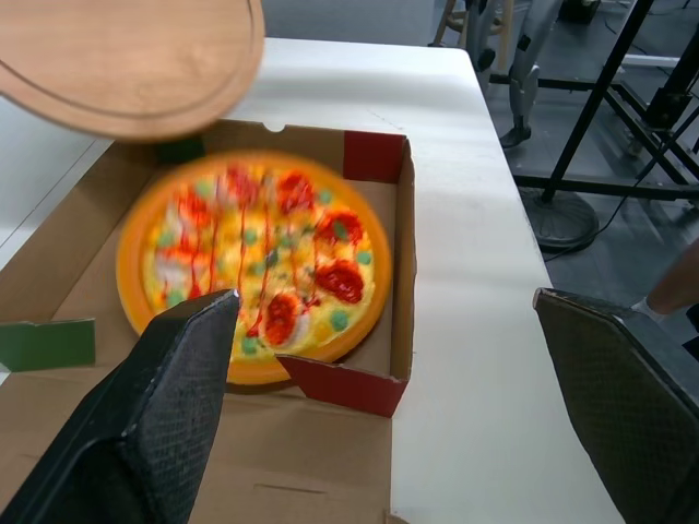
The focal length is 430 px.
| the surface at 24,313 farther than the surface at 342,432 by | 3 cm |
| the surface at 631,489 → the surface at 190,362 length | 7 cm |
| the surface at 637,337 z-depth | 7 cm |
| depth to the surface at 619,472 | 7 cm |
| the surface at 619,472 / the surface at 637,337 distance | 2 cm |
